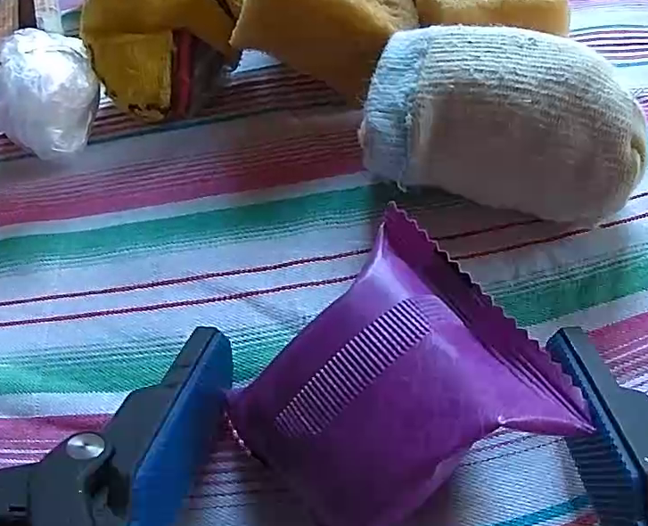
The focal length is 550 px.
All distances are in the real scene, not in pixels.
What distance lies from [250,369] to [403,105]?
7.5cm

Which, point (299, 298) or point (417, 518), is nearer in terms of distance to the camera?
point (417, 518)

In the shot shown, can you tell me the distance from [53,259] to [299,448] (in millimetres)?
107

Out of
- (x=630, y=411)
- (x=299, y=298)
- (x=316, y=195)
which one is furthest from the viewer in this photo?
(x=316, y=195)

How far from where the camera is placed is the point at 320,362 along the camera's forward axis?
0.09 metres

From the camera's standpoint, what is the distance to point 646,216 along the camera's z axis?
0.14 meters

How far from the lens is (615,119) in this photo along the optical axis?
4.65 inches

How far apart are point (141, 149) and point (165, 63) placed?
0.105ft

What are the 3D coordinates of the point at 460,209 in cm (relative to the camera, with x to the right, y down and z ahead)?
(3.9, -1.5, 15.3)

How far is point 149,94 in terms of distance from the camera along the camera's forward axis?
0.568ft

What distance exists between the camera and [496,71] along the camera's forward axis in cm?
12.7

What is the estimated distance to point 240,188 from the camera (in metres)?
0.17

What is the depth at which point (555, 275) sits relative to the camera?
135 mm

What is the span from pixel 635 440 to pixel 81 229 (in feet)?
0.52

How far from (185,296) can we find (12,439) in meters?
0.06

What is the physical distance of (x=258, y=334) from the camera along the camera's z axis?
135 millimetres

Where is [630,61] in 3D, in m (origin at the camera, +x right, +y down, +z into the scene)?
(0.129, -0.083, 0.194)

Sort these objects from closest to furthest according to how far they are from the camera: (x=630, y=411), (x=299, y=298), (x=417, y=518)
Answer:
1. (x=630, y=411)
2. (x=417, y=518)
3. (x=299, y=298)

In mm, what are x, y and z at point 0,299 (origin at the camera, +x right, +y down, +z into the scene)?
(-99, 14, 147)

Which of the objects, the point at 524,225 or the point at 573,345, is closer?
the point at 573,345

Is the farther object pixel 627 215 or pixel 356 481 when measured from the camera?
pixel 627 215

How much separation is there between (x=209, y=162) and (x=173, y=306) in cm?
5.6

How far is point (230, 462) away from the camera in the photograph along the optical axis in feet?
0.37
